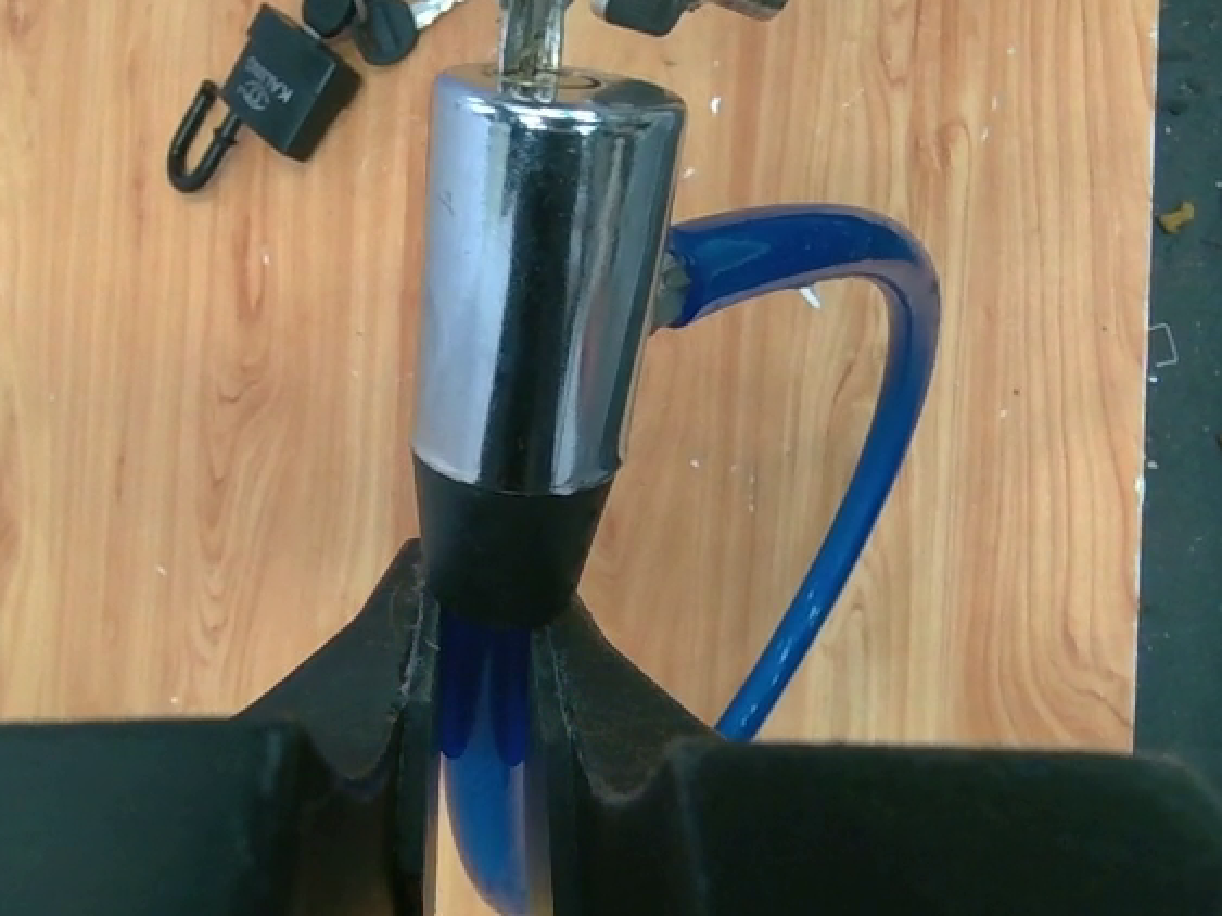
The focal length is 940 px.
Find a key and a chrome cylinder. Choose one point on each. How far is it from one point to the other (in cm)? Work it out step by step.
Key: pixel (398, 22), depth ~ 40.8 cm
Chrome cylinder: pixel (550, 163), depth ~ 8.1 cm
Offset in the image plane ~ 17.1 cm
Depth offset = 40.8 - 8.1 = 32.7 cm
Total distance = sqrt(offset in the image plane**2 + depth offset**2) = sqrt(17.1**2 + 32.7**2) = 36.9 cm
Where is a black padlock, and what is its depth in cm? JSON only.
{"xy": [289, 90], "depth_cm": 41.3}
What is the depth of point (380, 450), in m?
0.413
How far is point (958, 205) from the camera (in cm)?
30.9
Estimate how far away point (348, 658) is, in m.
0.098
